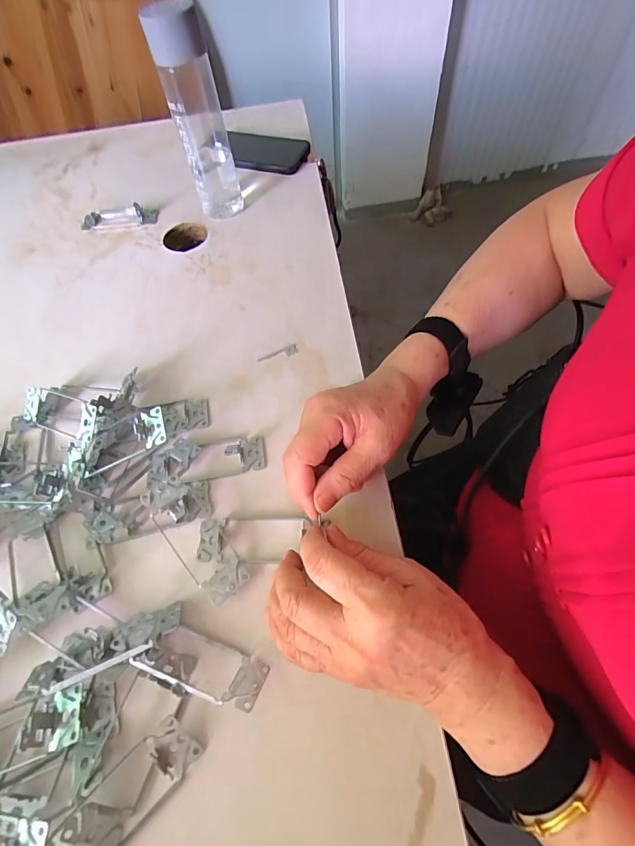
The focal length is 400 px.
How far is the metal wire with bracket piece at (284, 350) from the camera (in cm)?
42.0
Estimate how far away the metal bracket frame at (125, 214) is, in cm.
55.8
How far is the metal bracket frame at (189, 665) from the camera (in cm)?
27.9
